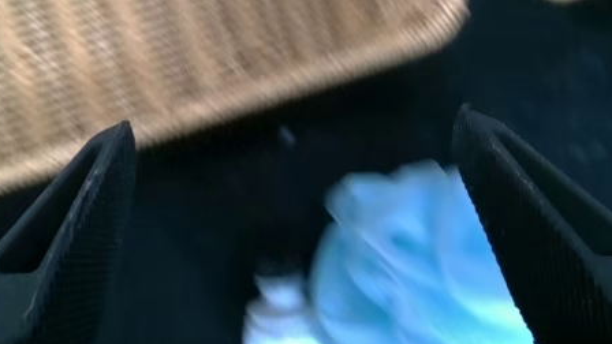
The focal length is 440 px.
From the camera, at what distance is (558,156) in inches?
11.67

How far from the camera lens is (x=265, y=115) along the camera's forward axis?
24.4 cm

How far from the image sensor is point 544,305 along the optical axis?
0.299 ft

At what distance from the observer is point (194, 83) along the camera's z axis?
0.745 feet

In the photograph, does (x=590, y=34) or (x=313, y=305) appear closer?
(x=313, y=305)

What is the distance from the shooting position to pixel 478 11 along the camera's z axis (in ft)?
0.903

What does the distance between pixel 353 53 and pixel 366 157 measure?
0.279 ft

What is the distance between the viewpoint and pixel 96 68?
0.212 m

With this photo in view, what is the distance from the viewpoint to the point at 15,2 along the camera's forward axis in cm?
19.9

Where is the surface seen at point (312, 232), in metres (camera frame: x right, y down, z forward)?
(0.003, 0.034, 0.256)

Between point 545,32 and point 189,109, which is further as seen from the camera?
point 545,32

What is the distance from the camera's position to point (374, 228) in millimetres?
206

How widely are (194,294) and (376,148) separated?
0.433ft

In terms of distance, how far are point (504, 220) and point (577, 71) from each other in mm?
244

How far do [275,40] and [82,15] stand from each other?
0.101 meters

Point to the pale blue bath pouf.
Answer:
(403, 269)

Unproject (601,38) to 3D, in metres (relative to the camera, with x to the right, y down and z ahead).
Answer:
(0.190, -0.087, 0.300)
